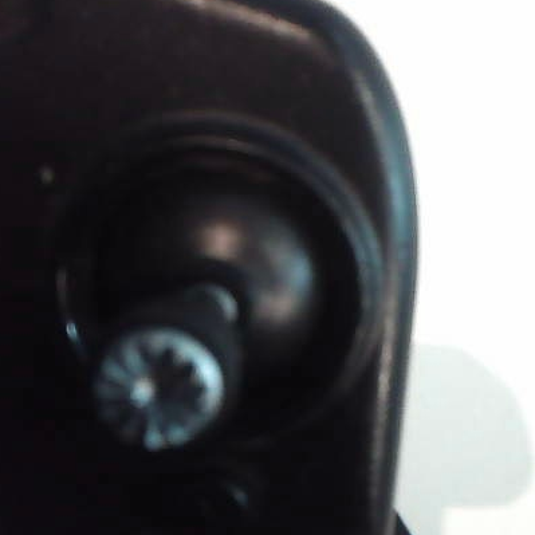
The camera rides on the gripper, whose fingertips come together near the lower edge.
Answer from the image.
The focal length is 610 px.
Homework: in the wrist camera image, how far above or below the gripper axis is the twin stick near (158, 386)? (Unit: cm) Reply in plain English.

Should be 4.3 centimetres up.

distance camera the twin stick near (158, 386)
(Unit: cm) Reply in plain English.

Around 5.7 centimetres.

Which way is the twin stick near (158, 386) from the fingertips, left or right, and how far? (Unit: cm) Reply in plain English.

That's 0.4 centimetres to the left.

